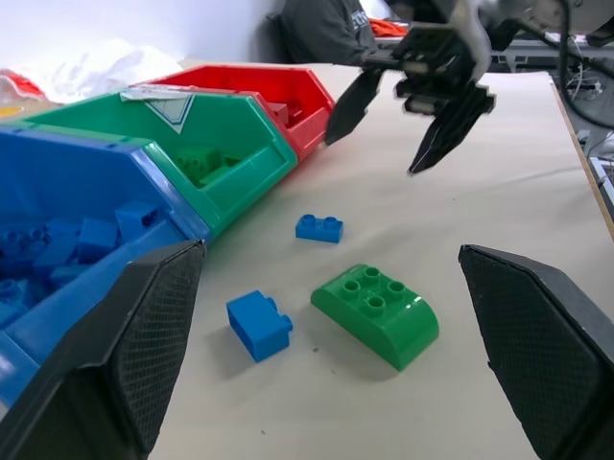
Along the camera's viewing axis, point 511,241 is 24.4 centimeters out.
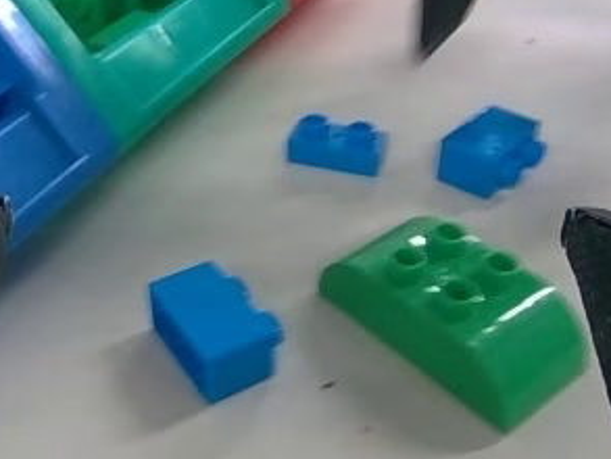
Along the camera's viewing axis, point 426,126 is 29.3 centimeters out.
